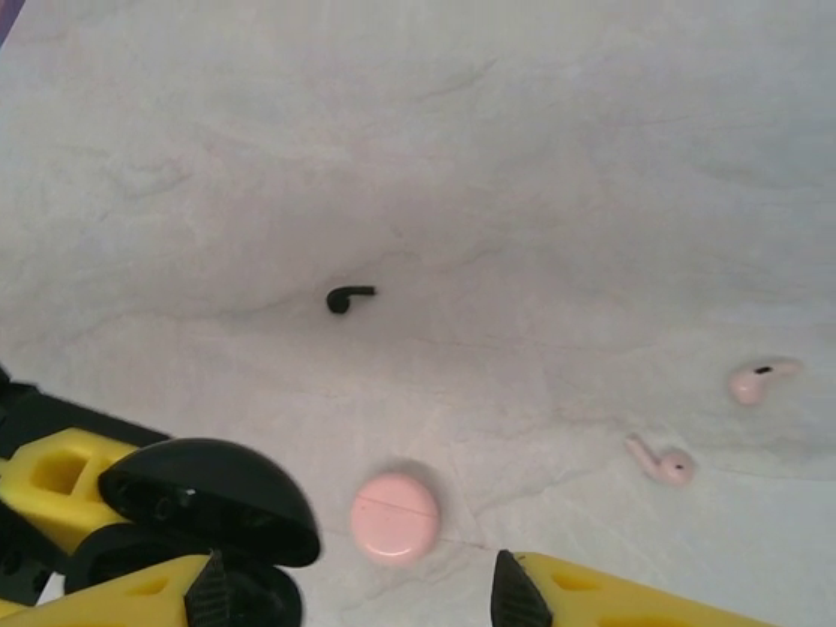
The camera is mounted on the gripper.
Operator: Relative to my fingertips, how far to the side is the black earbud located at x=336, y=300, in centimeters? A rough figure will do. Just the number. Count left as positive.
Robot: 1
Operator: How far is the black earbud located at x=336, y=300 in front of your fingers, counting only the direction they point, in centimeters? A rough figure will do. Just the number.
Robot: 29
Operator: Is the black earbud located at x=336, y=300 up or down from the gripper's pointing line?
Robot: down
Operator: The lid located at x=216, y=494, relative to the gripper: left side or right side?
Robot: left
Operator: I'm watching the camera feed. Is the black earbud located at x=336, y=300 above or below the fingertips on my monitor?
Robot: above
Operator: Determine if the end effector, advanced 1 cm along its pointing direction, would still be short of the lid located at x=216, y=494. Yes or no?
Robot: yes
